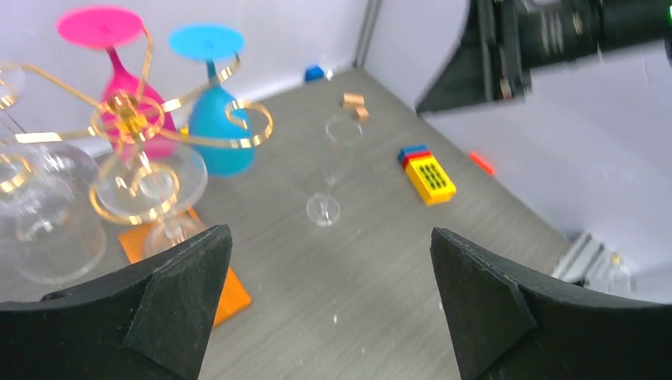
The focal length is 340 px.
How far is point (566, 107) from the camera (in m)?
0.662
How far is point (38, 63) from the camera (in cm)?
51.4
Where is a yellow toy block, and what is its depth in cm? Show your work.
Location: (435, 186)
Edges: (415, 159), (445, 201)
Size in the image = sqrt((445 - 415)**2 + (201 - 159)**2) = 52 px
Actual size ~ 10.9 cm
Depth = focal length * actual size / size in the image = 340 * 10.9 / 52 = 71.3 cm
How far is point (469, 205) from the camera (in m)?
0.730
